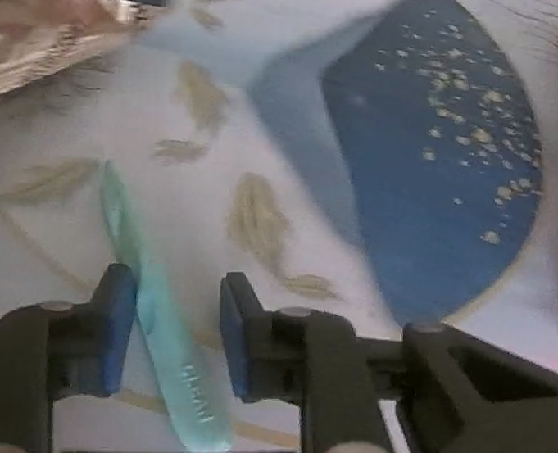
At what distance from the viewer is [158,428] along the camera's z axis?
0.510ft

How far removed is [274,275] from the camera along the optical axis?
189 millimetres

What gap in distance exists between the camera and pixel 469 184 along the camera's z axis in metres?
0.229

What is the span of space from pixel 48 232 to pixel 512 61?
0.231 meters

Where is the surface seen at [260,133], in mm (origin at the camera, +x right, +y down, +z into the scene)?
(-7, -33, 219)

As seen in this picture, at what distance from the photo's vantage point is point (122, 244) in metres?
0.179

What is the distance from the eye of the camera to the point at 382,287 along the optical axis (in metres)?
0.196

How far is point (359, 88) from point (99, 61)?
105mm

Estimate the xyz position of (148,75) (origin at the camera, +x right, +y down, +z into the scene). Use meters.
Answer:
(-0.049, -0.057, 0.223)

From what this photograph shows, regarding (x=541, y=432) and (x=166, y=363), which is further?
(x=166, y=363)

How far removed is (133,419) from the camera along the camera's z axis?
0.155 meters

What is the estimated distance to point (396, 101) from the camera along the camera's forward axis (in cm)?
24.5

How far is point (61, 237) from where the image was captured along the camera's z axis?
178 mm

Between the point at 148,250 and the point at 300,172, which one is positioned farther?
the point at 300,172

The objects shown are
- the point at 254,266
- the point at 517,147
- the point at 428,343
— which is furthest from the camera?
the point at 517,147

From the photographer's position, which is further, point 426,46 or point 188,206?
point 426,46

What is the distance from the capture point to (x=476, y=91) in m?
0.261

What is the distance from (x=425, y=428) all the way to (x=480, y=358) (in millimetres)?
14

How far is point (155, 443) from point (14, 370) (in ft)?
0.286

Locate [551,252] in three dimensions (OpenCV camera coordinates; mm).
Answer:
(106, 13, 220)

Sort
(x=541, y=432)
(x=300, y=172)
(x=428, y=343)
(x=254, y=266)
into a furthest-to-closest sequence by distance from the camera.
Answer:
(x=300, y=172) > (x=254, y=266) > (x=428, y=343) > (x=541, y=432)

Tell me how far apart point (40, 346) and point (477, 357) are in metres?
0.065

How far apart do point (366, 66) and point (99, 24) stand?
11.4 centimetres
